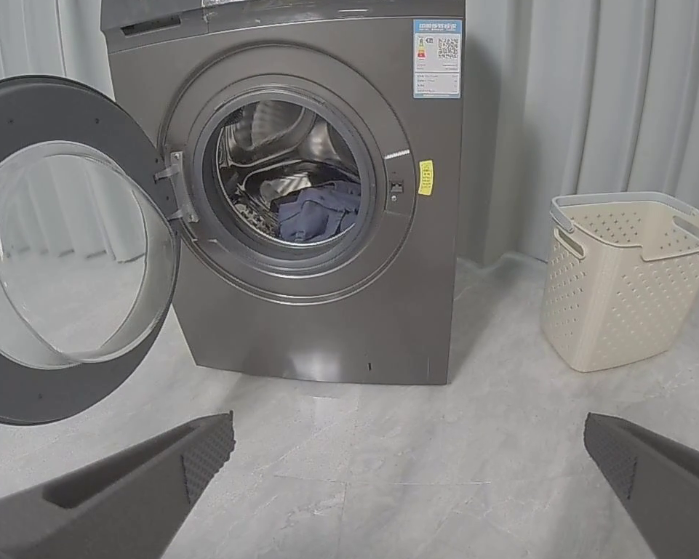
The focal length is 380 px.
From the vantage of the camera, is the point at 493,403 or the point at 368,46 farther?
the point at 493,403

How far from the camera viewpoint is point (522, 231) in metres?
1.183

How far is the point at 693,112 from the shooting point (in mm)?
823

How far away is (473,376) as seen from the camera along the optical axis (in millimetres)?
836

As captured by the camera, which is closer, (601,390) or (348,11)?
(348,11)

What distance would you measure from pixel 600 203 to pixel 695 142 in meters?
0.567

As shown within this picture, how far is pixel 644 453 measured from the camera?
0.236ft

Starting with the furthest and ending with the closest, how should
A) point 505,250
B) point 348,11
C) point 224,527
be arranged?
point 505,250, point 224,527, point 348,11

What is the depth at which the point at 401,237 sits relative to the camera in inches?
24.49

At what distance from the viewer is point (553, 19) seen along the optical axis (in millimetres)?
791

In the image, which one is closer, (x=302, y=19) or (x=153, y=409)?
(x=302, y=19)

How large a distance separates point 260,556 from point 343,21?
82.6 cm

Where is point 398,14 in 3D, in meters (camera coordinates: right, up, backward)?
(0.059, 0.355, -0.428)

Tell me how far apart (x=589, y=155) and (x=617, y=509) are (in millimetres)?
968

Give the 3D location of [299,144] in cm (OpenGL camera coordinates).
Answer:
(-12.2, 31.1, -84.4)

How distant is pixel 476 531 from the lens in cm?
55.0

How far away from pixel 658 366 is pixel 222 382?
1.061 m

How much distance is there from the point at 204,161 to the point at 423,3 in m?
0.435

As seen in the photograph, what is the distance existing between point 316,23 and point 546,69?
2.566 ft

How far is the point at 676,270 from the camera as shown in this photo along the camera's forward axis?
621mm

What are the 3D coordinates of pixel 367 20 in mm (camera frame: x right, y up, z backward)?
(17, 350, -440)

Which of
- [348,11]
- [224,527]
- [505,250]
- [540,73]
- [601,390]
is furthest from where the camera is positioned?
[505,250]

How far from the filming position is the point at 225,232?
688 millimetres
